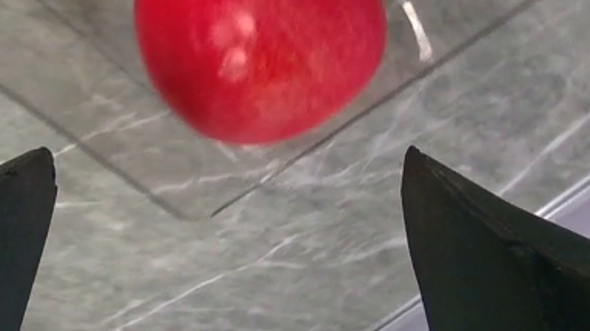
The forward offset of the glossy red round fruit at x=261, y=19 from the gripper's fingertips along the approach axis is 3.8 centimeters.
